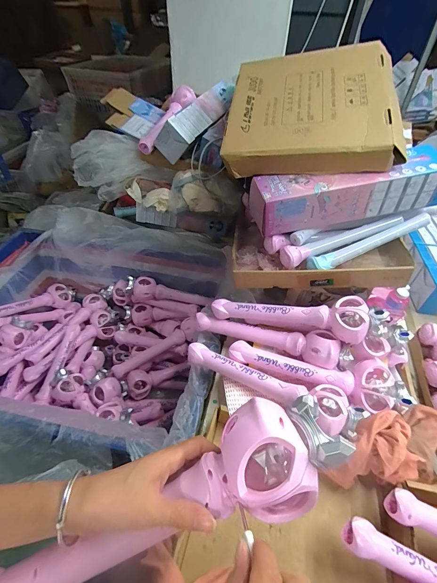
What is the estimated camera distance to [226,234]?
1093 mm

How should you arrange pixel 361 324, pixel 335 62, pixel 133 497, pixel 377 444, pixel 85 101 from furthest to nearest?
pixel 85 101, pixel 335 62, pixel 361 324, pixel 377 444, pixel 133 497

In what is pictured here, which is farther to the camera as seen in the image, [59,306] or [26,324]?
[59,306]

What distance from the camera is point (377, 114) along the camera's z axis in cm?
63.6

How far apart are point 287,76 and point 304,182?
0.37 metres

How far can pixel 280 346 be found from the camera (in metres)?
0.67

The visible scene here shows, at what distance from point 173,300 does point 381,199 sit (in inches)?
27.71

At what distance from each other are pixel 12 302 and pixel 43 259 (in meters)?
0.20

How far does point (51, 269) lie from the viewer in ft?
3.72

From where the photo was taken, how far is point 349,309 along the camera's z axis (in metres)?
0.60

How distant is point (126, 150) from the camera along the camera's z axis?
98.7 cm

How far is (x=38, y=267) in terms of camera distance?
1.10 meters

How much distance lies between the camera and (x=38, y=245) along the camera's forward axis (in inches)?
40.22

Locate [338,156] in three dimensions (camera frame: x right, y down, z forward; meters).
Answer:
(0.261, -0.294, 0.632)

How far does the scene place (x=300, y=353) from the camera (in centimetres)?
64.4

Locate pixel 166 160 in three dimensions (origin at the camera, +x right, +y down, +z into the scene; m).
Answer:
(-0.167, -0.422, 0.941)

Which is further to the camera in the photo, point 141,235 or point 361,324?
point 141,235

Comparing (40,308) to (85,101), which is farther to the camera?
(85,101)

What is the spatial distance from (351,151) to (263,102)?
0.911 ft

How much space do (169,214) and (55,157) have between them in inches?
43.43

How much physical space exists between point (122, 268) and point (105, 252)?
0.08m

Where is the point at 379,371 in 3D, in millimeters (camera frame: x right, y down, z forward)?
(333, 165, 601)

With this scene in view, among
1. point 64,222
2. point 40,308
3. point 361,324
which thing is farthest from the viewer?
point 40,308
